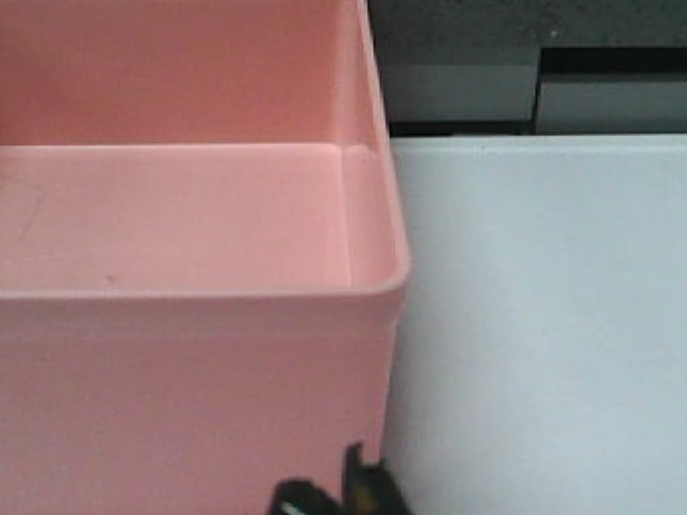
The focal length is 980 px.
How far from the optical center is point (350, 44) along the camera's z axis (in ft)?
1.742

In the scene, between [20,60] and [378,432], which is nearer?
[378,432]

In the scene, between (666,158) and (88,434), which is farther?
(666,158)

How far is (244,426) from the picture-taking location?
0.963ft

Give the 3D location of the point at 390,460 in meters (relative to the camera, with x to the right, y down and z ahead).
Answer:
(0.017, 0.073, 0.355)

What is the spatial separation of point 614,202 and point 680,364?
13.9 centimetres

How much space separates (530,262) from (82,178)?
247mm

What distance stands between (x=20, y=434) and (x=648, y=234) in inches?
12.98

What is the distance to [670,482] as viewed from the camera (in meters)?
0.349

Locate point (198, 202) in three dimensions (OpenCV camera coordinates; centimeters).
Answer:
(-7.7, -2.9, 51.8)

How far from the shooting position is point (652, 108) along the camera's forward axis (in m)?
0.602

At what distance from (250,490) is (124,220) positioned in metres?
0.229

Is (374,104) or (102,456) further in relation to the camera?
(374,104)

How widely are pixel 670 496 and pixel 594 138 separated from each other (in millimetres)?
297

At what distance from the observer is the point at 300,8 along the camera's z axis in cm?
54.1

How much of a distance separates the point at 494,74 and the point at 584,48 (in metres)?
0.053

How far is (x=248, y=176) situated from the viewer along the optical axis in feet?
1.792

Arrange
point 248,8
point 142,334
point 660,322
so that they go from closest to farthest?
point 142,334 < point 660,322 < point 248,8

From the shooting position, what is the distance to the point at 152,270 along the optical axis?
18.16 inches

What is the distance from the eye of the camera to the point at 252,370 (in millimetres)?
280

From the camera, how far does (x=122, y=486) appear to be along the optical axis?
306 millimetres

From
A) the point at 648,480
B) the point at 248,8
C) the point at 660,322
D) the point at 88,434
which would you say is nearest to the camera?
the point at 88,434

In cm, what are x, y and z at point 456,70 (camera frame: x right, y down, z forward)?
(6.7, -11.0, 58.7)
